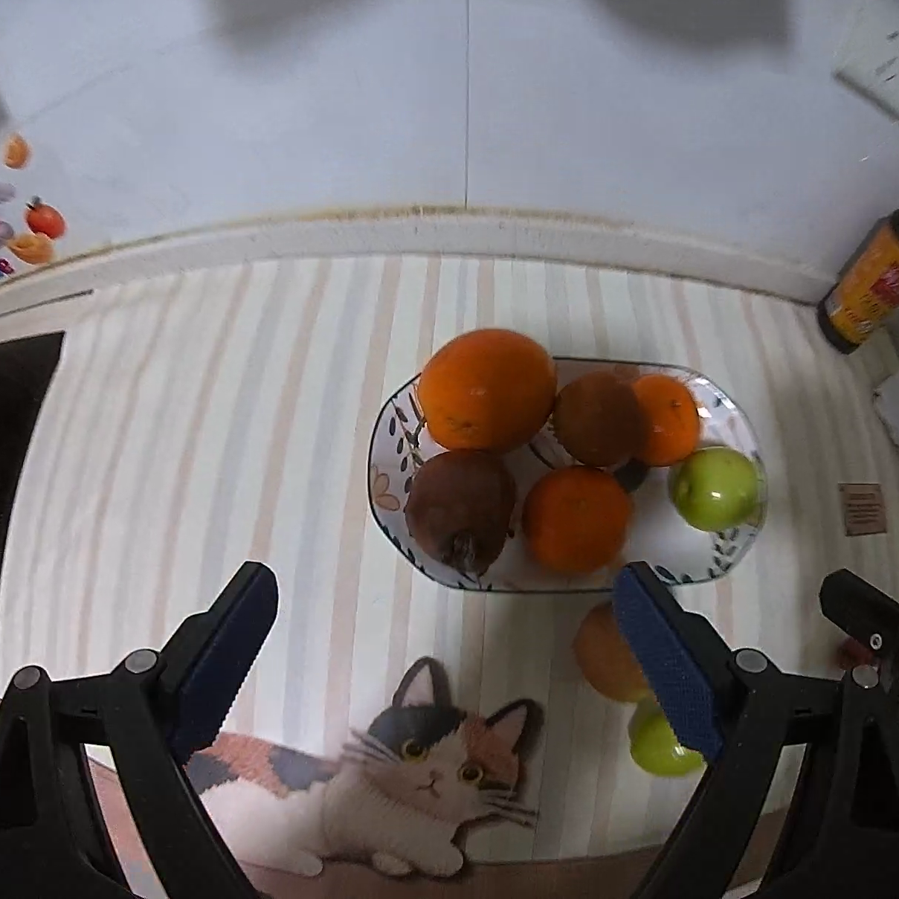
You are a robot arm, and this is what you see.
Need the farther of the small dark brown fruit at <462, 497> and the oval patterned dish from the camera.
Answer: The oval patterned dish
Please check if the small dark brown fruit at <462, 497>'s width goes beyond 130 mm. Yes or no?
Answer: No
